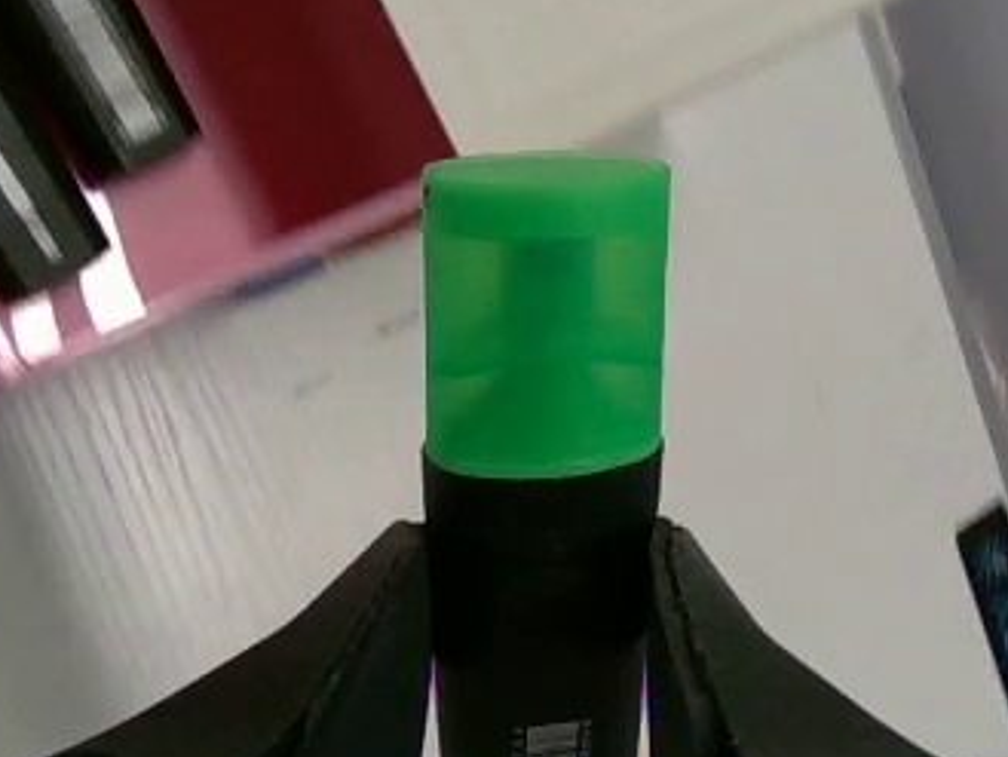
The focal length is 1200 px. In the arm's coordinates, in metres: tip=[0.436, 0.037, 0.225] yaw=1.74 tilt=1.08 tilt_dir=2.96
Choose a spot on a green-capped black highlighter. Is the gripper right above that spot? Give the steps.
Green-capped black highlighter: at (543, 375)
Where the gripper would land: (541, 556)
Error right in the image ≈ -0.014 m
Error up in the image ≈ 0.019 m
Image right, in the arm's axes = (cos(yaw), sin(yaw)) = (cos(1.74), sin(1.74)) = (-0.168, 0.986)
Image up, in the arm's axes = (-sin(yaw), cos(yaw)) = (-0.986, -0.168)
Move = error right · image right + error up · image up = -0.014 · (-0.168, 0.986) + 0.019 · (-0.986, -0.168) = (-0.016, -0.017) m
Goal = tip + move = (0.436, 0.037) + (-0.016, -0.017) = (0.420, 0.020) m
Distance to move = √((-0.016)² + (-0.017)²) = 0.023 m
Lined up (within 0.02 m)? 0.023 ≥ 0.02, so no
